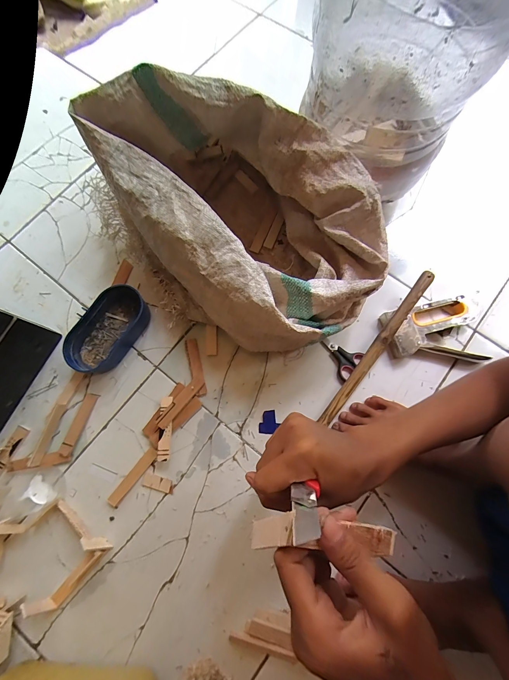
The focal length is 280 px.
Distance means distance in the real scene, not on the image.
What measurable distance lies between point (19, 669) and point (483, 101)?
1.374m

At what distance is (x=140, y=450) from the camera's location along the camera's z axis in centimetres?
45.6

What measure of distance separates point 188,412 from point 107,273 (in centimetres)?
30.6

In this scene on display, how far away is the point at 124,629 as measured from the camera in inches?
15.72

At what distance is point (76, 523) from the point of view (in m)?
0.426

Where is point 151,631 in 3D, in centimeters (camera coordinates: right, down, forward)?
(-14.5, 41.2, 39.7)

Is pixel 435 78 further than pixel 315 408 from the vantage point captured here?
No

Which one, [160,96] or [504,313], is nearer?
[160,96]

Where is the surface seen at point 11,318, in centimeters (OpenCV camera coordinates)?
(-34.5, -3.0, 39.9)

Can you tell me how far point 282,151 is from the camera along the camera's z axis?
39.2 centimetres

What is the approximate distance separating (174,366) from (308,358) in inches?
9.23

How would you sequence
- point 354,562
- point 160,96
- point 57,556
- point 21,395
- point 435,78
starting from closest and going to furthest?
point 354,562, point 435,78, point 160,96, point 57,556, point 21,395

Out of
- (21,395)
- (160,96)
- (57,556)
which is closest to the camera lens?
(160,96)

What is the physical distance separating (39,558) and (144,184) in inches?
22.42

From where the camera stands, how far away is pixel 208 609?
1.323ft

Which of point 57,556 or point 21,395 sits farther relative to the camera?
point 21,395

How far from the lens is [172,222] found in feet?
1.270

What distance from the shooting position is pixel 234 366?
1.604 feet

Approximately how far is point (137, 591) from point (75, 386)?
0.321m

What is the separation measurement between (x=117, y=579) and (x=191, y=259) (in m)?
0.478

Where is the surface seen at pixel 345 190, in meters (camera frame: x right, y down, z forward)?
(0.124, -0.202, 0.381)

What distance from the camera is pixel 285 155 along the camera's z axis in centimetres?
39.4

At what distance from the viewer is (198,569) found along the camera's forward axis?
1.369ft
